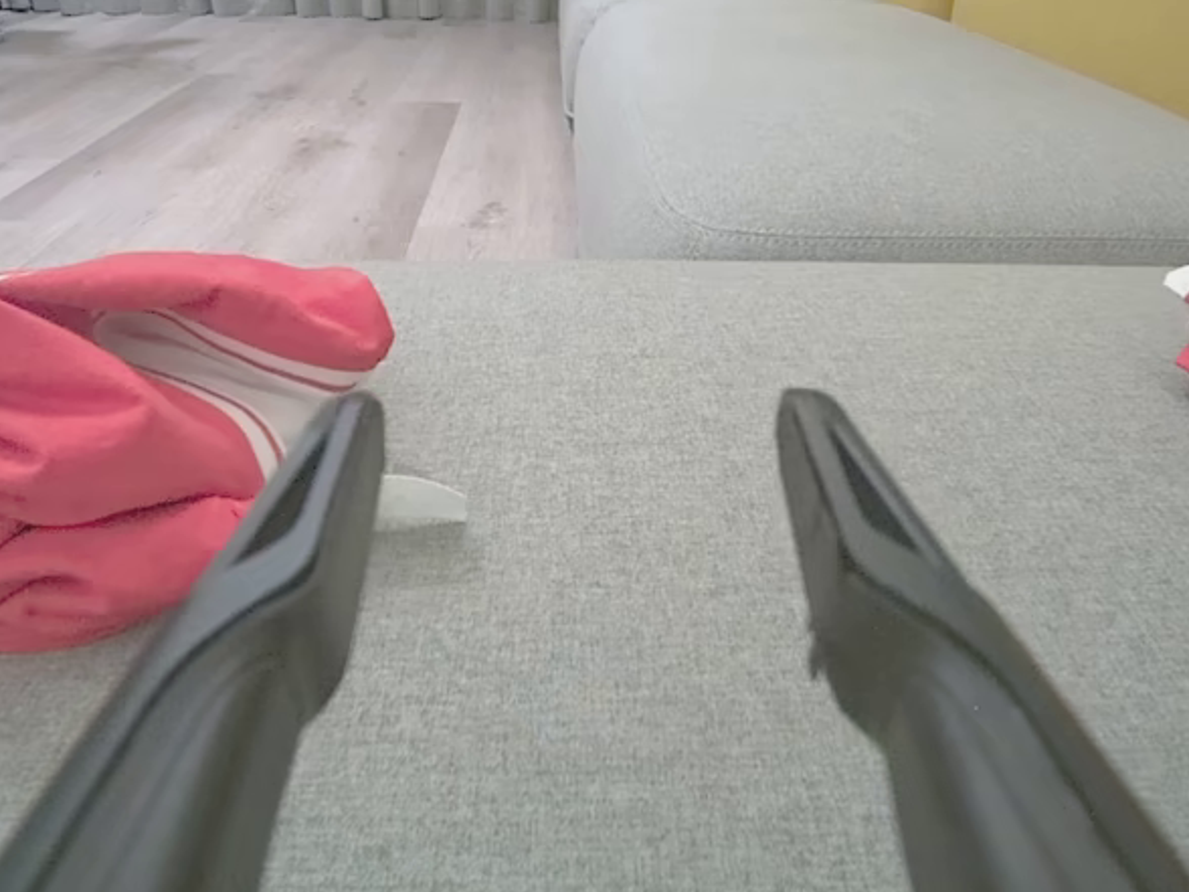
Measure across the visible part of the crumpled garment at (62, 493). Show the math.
Physical span ≈ 9.0 cm
Opposite edges: (41, 270), (77, 644)
Apparent span = sqrt((77 - 41)^2 + (644 - 270)^2) = 376 px
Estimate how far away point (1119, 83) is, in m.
1.13
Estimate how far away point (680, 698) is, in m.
0.23
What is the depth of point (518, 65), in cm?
290.8
